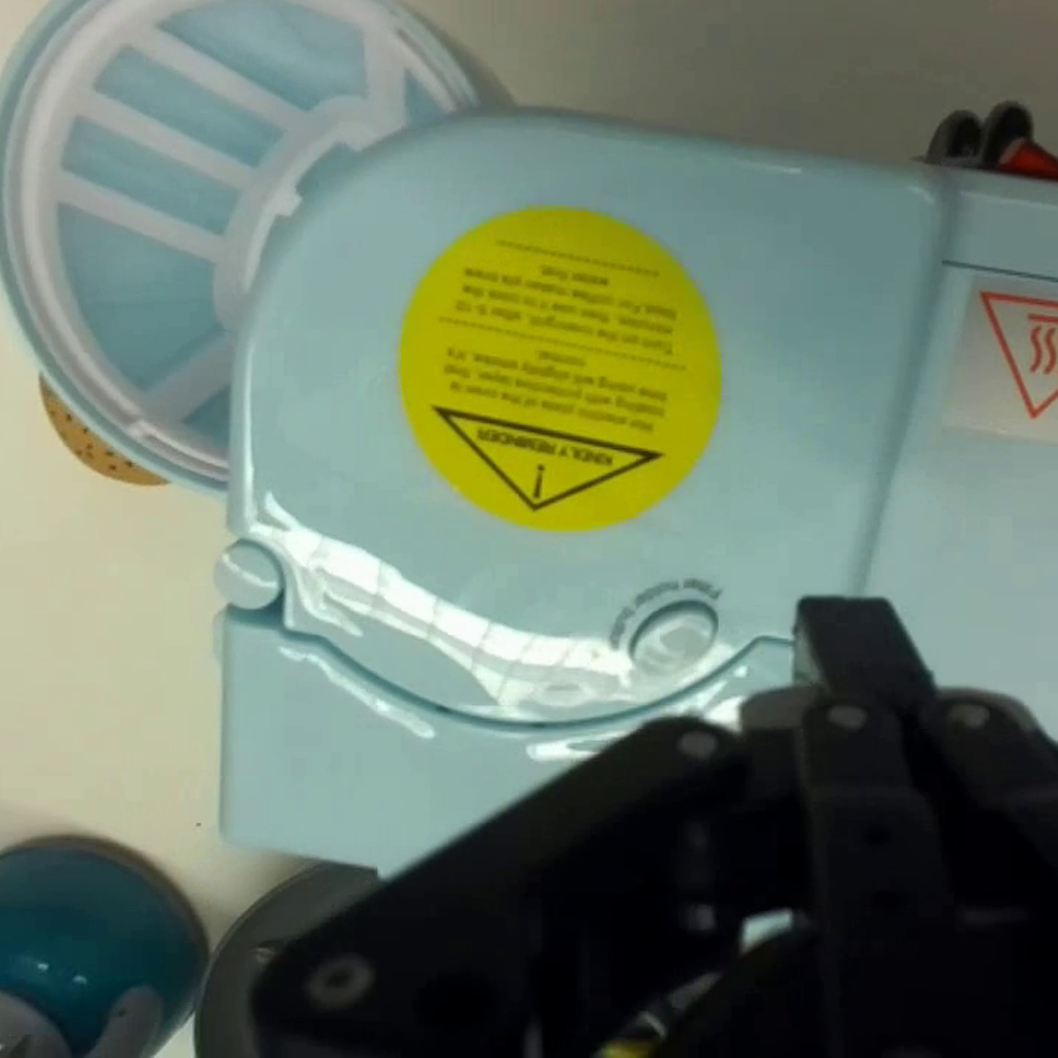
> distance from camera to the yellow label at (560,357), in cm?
21.4 centimeters from the camera.
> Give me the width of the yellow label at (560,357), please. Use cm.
6.5 centimeters
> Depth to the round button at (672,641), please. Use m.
Maybe 0.231 meters.
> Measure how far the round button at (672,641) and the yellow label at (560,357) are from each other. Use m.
Roughly 0.065 meters in a straight line.
